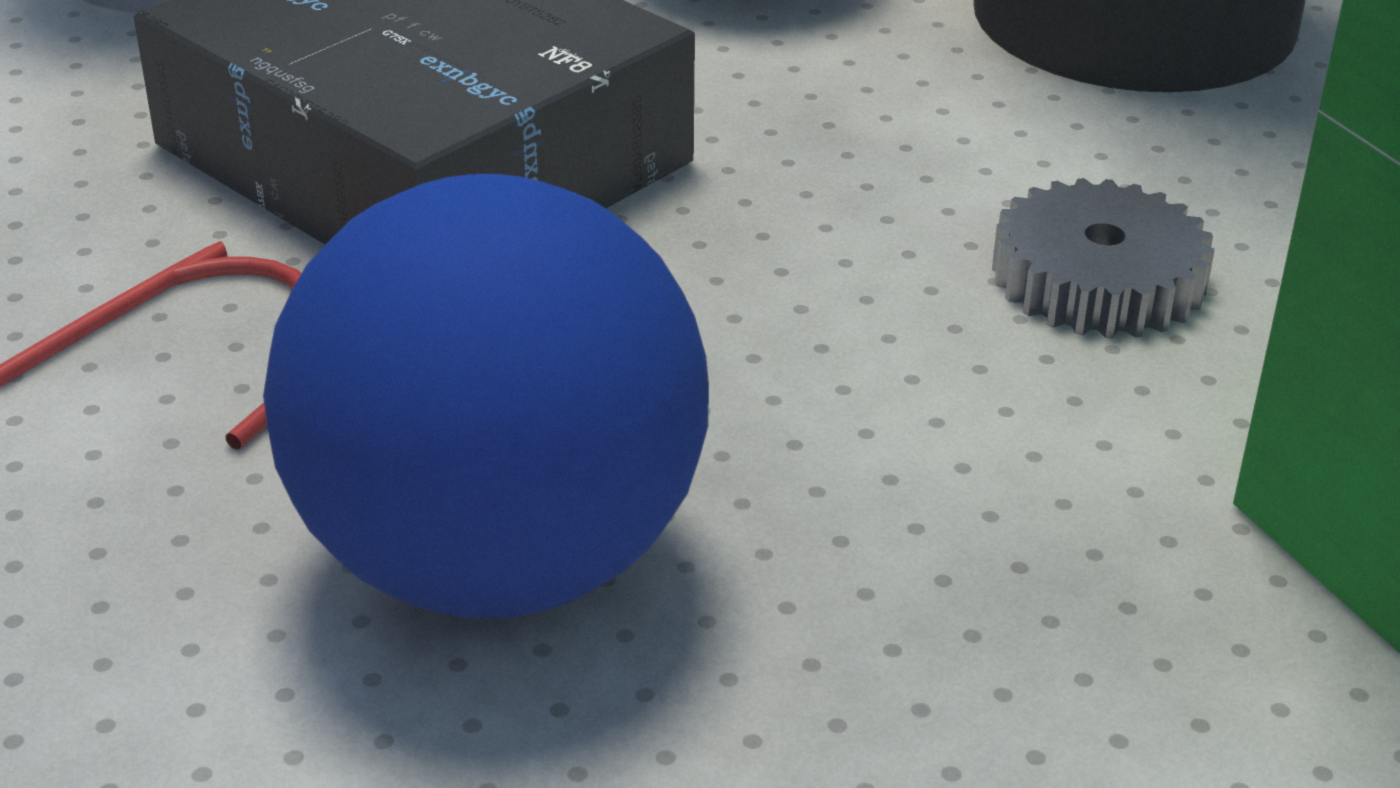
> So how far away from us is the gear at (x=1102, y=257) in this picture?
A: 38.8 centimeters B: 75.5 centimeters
A: 38.8 centimeters
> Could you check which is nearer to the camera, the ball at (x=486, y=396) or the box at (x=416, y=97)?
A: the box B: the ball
B: the ball
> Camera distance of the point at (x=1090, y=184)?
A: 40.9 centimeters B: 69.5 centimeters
A: 40.9 centimeters
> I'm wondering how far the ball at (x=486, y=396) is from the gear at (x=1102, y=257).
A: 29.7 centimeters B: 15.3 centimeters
B: 15.3 centimeters
